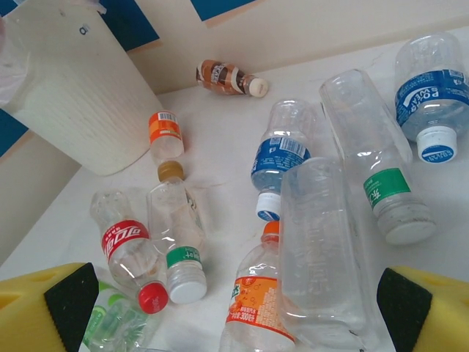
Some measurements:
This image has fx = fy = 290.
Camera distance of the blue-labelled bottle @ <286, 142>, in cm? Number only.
32.6
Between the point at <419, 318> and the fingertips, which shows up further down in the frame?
the point at <419, 318>
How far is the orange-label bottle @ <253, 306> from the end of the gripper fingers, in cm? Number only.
15.6
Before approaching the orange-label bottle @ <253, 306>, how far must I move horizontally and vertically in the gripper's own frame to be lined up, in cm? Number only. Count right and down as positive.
[1.4, 12.6]
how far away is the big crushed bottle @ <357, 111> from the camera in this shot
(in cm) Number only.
30.7
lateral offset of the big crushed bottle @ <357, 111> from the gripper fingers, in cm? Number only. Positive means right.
12.9
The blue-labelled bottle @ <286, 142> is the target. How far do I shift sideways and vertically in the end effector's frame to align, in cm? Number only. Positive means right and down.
[5.6, 4.1]
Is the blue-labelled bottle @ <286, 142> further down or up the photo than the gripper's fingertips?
up
